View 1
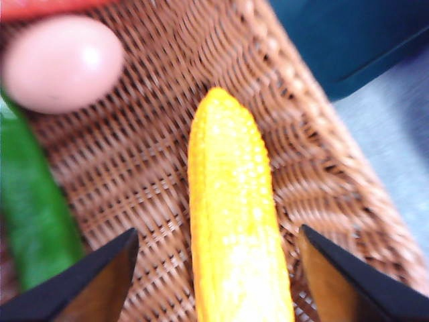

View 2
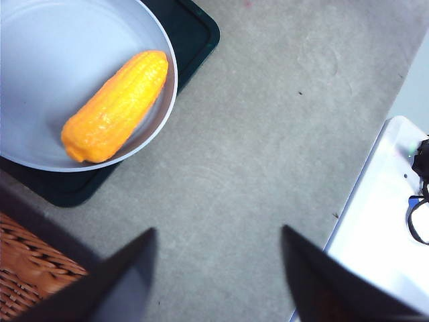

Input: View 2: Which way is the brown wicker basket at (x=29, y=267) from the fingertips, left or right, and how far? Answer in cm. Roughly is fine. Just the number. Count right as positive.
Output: -14
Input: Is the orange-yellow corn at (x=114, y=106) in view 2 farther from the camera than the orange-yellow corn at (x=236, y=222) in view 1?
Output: Yes
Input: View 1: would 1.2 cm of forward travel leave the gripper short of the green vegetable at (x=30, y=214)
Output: Yes
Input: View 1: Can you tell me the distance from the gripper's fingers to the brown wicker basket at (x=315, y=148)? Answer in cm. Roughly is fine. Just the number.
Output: 7
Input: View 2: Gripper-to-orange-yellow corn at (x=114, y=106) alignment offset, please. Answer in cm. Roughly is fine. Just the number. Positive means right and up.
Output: -9, 2
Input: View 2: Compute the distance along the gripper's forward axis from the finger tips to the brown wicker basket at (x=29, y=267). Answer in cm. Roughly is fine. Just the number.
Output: 8
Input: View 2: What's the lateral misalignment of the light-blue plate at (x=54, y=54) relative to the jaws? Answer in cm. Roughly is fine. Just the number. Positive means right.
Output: -17
